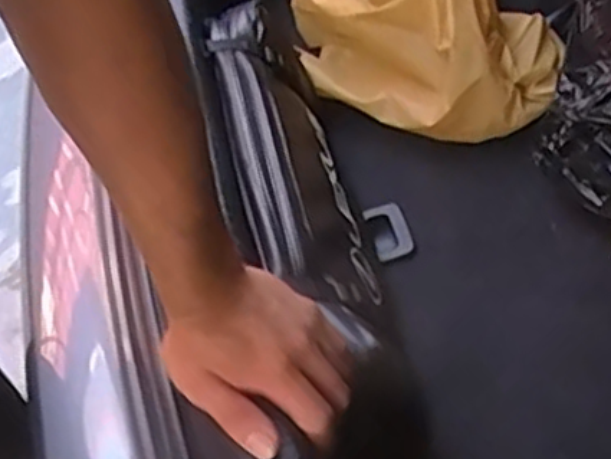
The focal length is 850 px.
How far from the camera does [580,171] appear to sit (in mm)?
797

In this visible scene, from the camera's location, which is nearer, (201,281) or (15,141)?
(201,281)

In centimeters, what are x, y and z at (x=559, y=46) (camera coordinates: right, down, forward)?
(28.3, -20.4, 91.5)

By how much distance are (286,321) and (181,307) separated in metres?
0.064

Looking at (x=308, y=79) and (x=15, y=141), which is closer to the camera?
(x=308, y=79)

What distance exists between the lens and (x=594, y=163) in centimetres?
77.8

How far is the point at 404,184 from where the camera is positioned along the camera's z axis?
0.874 metres

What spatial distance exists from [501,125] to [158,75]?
489 millimetres

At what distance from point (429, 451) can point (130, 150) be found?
0.336m

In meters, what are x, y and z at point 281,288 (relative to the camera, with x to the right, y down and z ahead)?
(-0.014, 0.039, 0.569)

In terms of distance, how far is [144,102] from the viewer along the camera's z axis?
44.7 centimetres

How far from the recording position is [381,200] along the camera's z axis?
0.877m

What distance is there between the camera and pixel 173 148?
47.9cm

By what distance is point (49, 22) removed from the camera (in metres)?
0.401

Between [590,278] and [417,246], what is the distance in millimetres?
172

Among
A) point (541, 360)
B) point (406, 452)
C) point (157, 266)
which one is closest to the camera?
point (157, 266)

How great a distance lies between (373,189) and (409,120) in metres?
0.082

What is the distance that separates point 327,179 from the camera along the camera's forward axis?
79.3 centimetres

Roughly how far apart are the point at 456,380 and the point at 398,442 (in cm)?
13.4

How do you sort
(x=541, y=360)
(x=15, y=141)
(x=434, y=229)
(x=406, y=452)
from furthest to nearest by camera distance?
(x=15, y=141)
(x=434, y=229)
(x=541, y=360)
(x=406, y=452)

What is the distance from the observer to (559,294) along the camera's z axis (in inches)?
30.54

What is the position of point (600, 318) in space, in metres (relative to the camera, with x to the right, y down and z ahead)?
(0.276, 0.084, 0.757)

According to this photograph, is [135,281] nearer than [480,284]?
Yes
